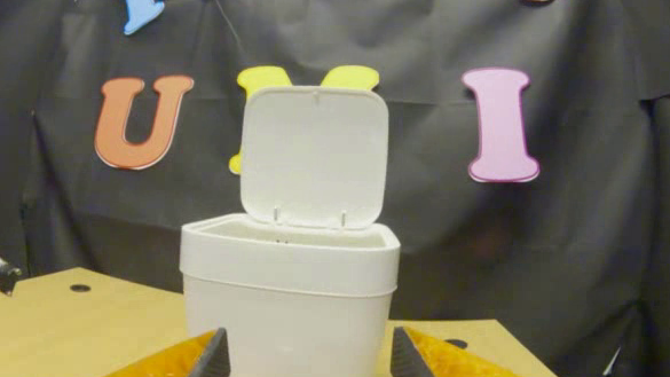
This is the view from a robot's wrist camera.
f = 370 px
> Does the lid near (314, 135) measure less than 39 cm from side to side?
Yes.
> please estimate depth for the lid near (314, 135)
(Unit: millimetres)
Close to 470 mm.
